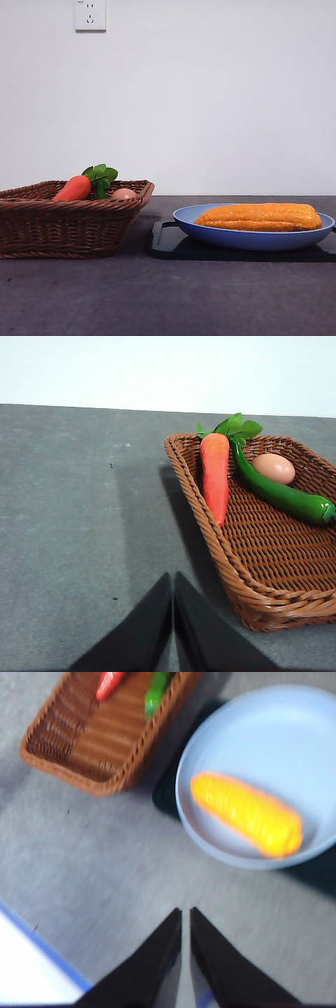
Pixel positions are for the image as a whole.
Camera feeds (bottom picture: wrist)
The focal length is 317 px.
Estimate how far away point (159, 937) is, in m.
0.093
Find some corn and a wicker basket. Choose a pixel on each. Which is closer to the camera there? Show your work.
Corn: at (247, 812), depth ≈ 30.4 cm
Wicker basket: at (87, 743), depth ≈ 47.6 cm
Compare the depths: 30.4 < 47.6
Closer to the camera: corn
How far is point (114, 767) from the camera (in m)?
0.437
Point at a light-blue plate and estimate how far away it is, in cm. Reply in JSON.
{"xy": [291, 735], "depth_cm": 36.3}
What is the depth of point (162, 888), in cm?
36.3
